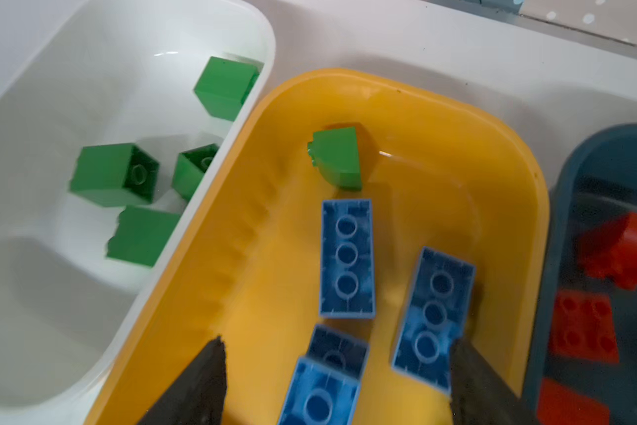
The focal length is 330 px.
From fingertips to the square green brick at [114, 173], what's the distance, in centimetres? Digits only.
20.0
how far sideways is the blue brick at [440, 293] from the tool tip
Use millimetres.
59 right
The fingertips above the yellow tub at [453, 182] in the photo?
no
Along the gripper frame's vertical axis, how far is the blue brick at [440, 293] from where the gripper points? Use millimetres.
58 down
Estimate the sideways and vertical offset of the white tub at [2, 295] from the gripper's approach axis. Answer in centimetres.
22.6 left, 8.9 down
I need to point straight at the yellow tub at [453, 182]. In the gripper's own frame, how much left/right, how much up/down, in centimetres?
8.1 right, 2.6 down
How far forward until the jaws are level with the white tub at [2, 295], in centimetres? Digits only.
10.4
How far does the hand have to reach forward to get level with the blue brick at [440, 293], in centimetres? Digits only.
7.5
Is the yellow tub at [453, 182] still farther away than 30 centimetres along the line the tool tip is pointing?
no
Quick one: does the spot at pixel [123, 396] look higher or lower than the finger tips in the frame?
lower
